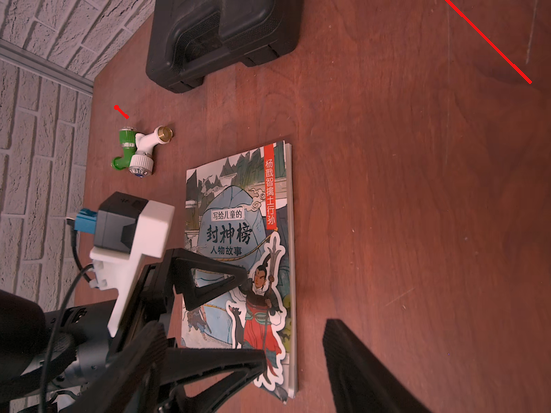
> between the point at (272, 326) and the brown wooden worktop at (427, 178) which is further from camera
The point at (272, 326).
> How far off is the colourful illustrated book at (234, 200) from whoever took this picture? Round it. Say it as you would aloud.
Twenty-nine centimetres.
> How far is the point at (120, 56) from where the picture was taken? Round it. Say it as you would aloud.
Fifty-five centimetres.
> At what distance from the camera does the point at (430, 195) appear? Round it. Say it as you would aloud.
Nineteen centimetres.
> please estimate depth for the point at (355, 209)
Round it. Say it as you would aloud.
Twenty-two centimetres.
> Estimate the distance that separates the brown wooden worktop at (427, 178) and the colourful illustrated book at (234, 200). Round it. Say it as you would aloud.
Nineteen centimetres.
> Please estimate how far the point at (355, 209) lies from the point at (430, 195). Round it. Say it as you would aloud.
Five centimetres.
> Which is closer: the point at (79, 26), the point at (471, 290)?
The point at (471, 290).
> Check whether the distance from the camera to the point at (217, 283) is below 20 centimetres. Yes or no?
No.
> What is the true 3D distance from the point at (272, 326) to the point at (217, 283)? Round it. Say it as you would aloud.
Seven centimetres.
